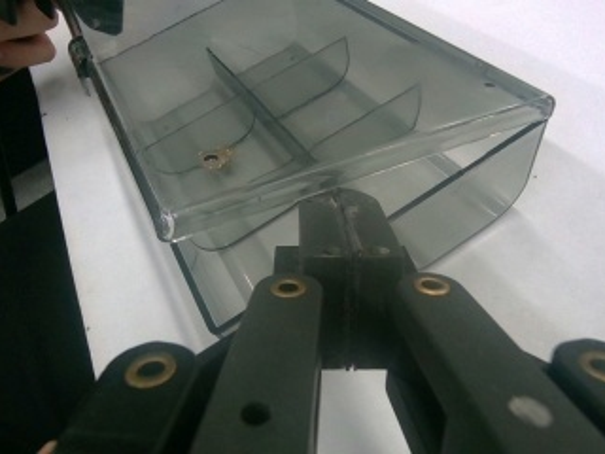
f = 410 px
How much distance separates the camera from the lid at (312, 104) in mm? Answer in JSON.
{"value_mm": 224}
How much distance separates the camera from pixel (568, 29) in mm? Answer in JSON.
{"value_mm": 217}
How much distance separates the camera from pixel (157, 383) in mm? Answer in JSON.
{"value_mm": 56}
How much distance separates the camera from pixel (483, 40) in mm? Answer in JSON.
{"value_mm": 228}
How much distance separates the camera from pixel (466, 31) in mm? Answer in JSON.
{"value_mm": 236}
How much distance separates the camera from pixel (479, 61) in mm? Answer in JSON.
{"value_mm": 145}
